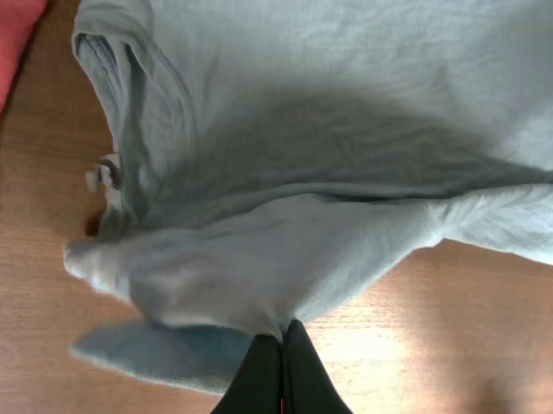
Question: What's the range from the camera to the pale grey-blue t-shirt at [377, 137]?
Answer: 35 cm

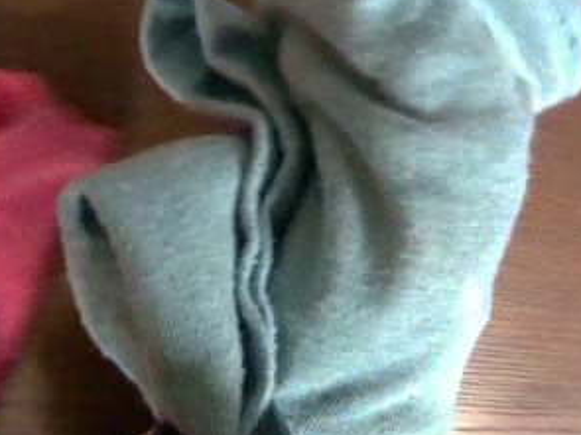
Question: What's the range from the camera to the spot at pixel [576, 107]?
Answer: 24 cm

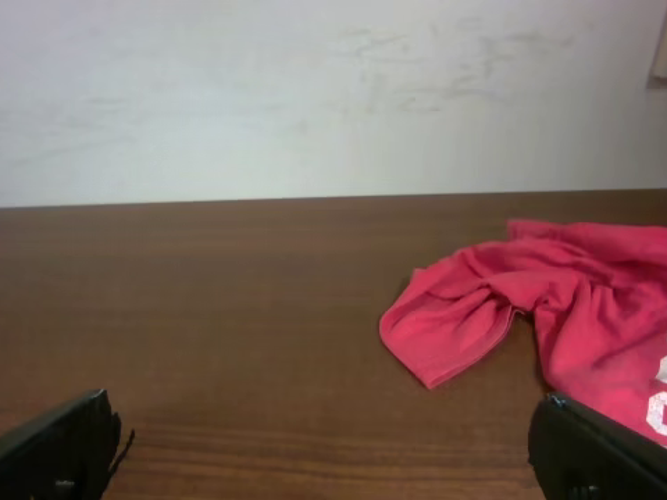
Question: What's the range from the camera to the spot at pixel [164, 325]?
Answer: 40 cm

